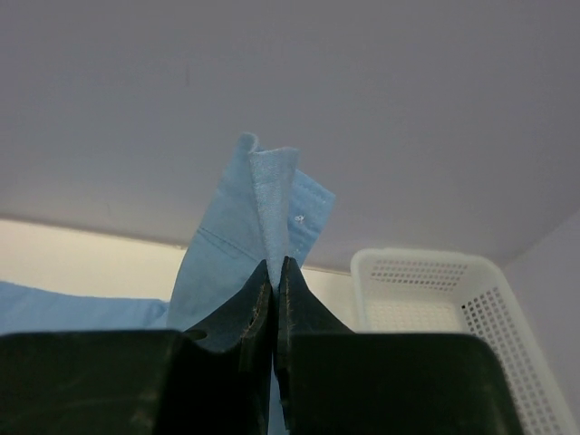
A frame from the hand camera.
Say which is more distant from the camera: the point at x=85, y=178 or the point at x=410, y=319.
The point at x=410, y=319
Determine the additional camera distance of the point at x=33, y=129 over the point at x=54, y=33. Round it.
9 centimetres
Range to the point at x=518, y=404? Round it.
50 centimetres
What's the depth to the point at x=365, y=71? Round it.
37 centimetres
